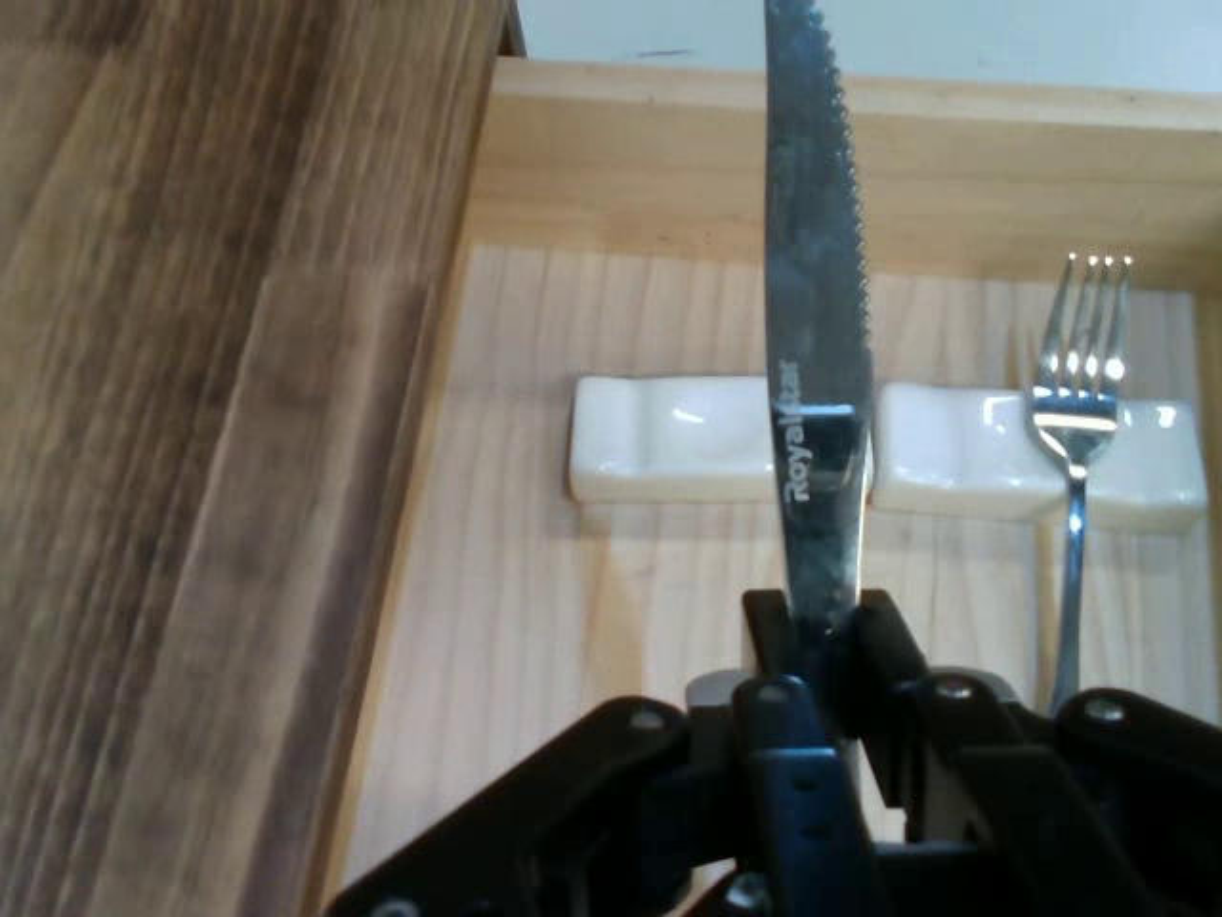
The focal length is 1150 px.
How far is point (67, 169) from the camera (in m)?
0.36
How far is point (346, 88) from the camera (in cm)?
36.2
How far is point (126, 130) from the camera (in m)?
0.36
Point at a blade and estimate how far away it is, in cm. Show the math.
Location: (821, 367)
Endpoints: (768, 325), (866, 322)
Size in the image = sqrt((866 - 768)**2 + (325 - 322)**2) = 98 px
Real size ~ 1.3 cm
Distance from the camera = focal length * real size / size in the image = 1150 * 1.3 / 98 = 15.3 cm
